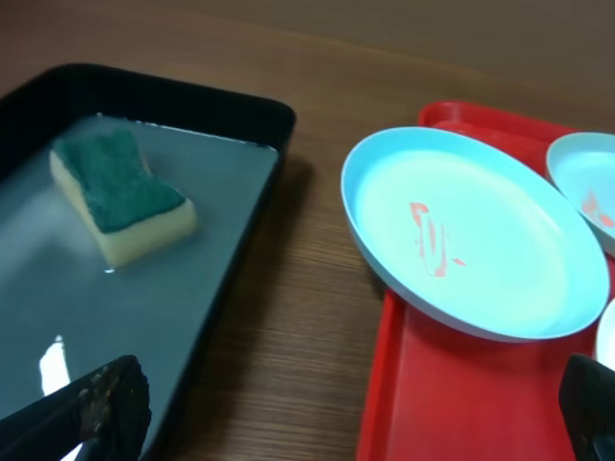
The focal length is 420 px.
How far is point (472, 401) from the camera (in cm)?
21.1
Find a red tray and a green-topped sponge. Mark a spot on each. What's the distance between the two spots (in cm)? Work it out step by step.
Red tray: pixel (463, 389), depth ≈ 21.5 cm
Green-topped sponge: pixel (136, 211), depth ≈ 23.0 cm
Offset across the image ≈ 20.1 cm
Depth offset = 23.0 − 21.5 = 1.5 cm
Total distance = √(offset across the image² + depth offset²) = √(20.1² + 1.5²) = 20.2 cm
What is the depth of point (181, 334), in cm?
21.2
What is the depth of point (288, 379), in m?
0.207
